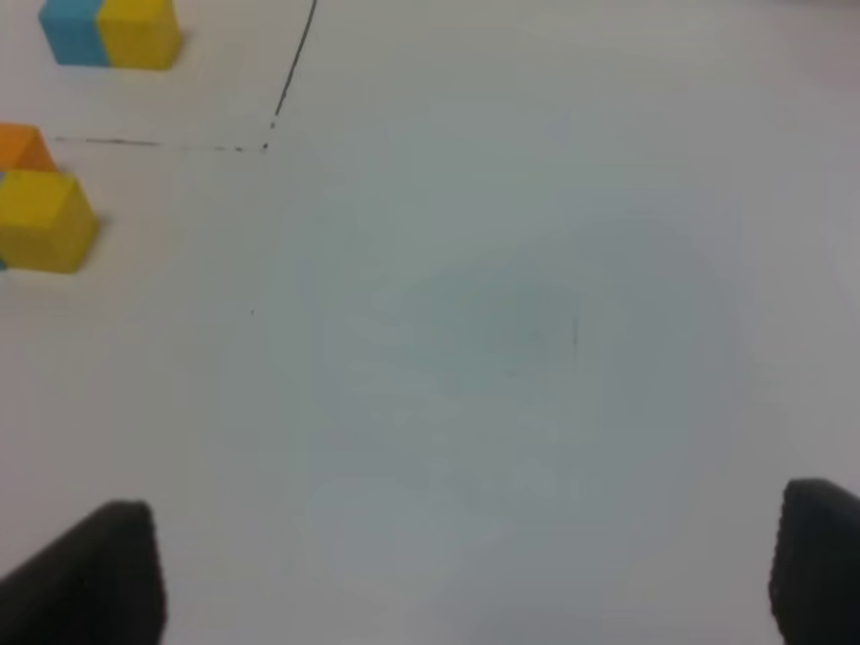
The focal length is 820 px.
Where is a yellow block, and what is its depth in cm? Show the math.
Location: (43, 222)
Edge pixels: (49, 171), (49, 272)
Apparent span = 272 - 171 = 101 px
True span ~ 5.8 cm
Distance = focal length * true span / apparent span = 820 * 5.8 / 101 = 47.1 cm
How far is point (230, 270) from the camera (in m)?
0.486
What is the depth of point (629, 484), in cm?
40.1
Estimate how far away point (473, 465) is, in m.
0.406
